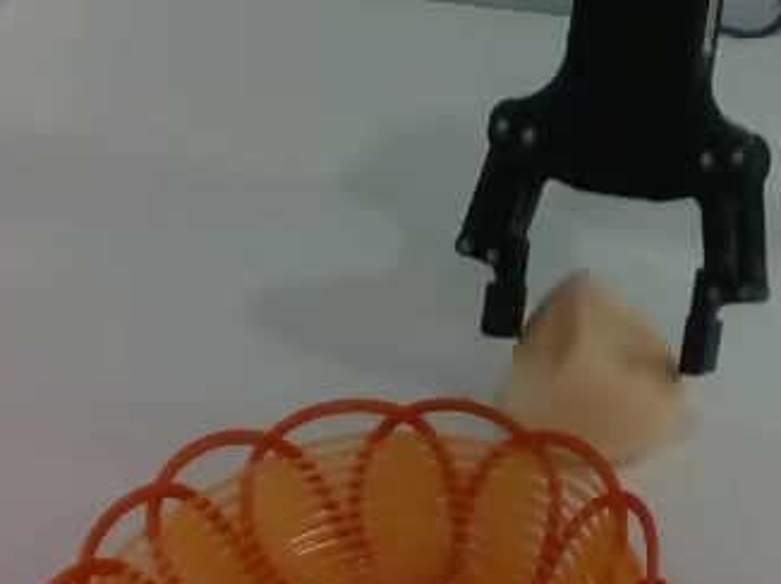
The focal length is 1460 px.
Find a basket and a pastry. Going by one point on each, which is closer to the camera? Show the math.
Basket: at (403, 575), depth ≈ 36.4 cm
Pastry: at (600, 379), depth ≈ 42.8 cm
Comparison: 36.4 < 42.8
Closer: basket
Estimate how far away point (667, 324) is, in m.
0.54
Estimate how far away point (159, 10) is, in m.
0.84
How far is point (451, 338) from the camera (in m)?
0.52
